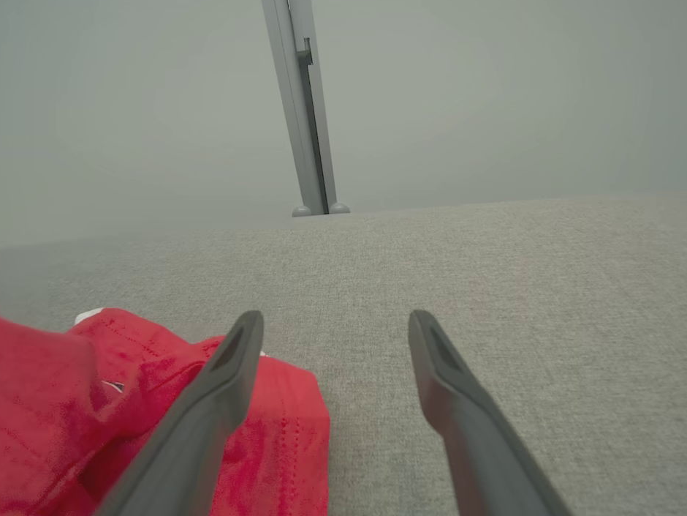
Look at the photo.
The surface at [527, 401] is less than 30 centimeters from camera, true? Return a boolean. true
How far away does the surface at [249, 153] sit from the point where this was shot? roughly 65.9 centimeters
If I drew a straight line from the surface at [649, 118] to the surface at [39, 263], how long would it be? roughly 85.1 centimeters
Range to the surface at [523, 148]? roughly 62.2 centimeters
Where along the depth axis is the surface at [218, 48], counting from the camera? roughly 57.6 centimeters
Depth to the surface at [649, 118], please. roughly 58.3 centimeters
